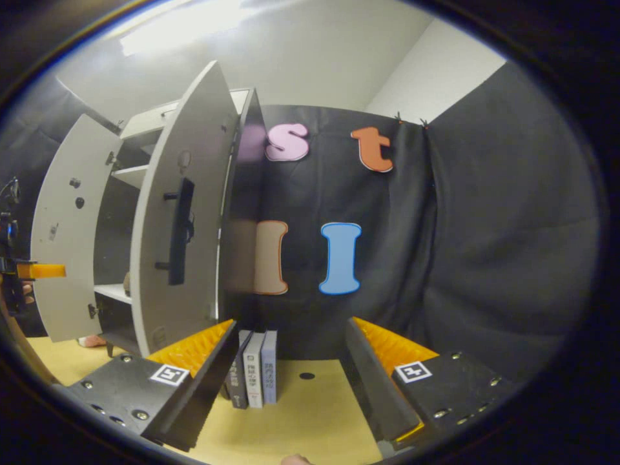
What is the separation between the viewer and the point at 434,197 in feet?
2.640

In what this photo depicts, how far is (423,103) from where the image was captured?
91.1 centimetres

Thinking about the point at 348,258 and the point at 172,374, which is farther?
the point at 348,258

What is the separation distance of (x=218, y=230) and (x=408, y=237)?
2.293 ft

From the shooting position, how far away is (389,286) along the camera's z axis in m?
0.770

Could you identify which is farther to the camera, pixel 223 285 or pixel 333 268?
pixel 333 268

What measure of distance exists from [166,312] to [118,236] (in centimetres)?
61.1

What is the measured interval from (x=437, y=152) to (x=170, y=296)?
3.718 feet

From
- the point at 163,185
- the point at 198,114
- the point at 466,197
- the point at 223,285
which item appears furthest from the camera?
the point at 466,197

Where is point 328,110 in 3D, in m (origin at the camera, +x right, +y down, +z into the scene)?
(0.106, -0.683, 0.860)

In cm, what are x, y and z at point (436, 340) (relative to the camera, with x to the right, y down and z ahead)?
(52.5, 48.1, 61.4)

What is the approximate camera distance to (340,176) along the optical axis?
810 millimetres

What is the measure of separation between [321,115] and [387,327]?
44.66 inches

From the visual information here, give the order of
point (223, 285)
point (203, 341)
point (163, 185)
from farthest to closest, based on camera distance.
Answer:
1. point (223, 285)
2. point (163, 185)
3. point (203, 341)

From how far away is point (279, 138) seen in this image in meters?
0.811

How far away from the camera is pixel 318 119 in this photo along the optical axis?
846 millimetres

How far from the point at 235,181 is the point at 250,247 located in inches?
11.00

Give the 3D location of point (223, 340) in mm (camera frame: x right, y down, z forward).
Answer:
(-54, 78, 106)

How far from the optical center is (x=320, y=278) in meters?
0.765

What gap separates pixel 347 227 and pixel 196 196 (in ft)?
1.942

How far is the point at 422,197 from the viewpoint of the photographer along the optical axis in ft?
2.595

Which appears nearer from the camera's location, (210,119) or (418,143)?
(210,119)

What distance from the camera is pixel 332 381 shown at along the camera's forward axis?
1.870 ft
